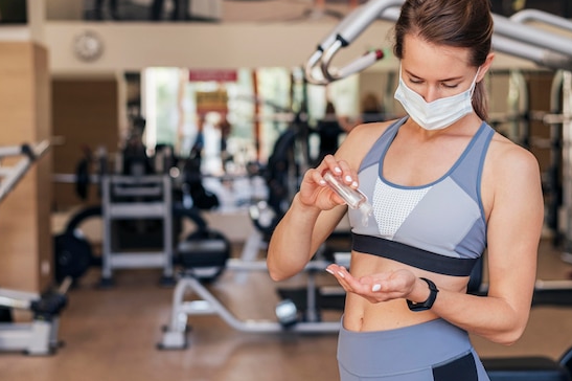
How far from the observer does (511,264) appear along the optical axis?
4.57 ft

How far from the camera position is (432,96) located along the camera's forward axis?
1401 millimetres

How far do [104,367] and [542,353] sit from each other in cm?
235

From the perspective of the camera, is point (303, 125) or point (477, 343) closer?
point (477, 343)

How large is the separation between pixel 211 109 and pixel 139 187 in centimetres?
251

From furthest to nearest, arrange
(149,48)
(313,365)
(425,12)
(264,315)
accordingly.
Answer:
1. (149,48)
2. (264,315)
3. (313,365)
4. (425,12)

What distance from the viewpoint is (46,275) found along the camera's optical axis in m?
6.47

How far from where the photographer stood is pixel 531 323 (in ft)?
18.5

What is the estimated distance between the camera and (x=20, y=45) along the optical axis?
6.02 m

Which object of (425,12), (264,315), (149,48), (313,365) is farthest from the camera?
(149,48)

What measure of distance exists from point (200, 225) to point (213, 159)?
237 cm

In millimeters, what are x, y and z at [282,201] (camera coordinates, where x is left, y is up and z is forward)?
(24, -85, 6949)

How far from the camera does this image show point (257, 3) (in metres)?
9.50

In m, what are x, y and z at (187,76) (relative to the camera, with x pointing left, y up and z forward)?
(1.05, 1.21, 9.59)

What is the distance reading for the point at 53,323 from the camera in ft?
16.5

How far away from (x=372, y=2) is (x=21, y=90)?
3926 mm

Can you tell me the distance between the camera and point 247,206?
28.9 feet

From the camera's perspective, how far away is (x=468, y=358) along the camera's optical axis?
1487 mm

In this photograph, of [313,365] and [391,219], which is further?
[313,365]

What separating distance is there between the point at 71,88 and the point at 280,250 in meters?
8.62

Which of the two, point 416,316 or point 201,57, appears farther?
point 201,57

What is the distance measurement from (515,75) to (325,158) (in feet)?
27.5

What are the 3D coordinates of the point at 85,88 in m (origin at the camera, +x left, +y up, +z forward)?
(2.17, 1.10, 9.71)
